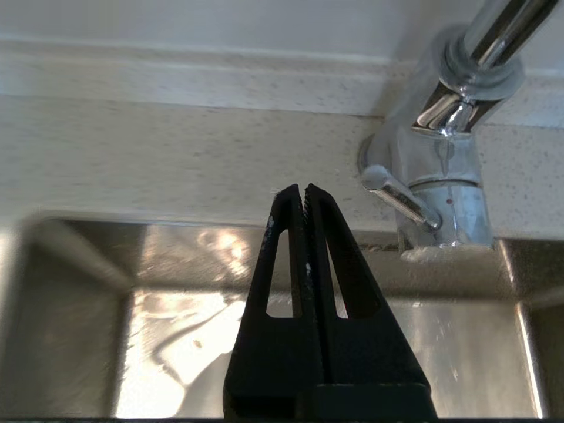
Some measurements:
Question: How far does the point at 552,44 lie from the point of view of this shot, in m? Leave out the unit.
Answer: 0.246

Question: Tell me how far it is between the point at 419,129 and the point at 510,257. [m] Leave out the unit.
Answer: 0.190

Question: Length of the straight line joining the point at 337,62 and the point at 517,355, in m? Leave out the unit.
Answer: 0.419

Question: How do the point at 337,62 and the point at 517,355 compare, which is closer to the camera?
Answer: point at 337,62

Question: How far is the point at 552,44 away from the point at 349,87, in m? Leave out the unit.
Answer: 0.127

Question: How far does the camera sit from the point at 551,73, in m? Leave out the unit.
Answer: 0.268

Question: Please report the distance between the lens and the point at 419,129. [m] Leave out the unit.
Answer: 0.216

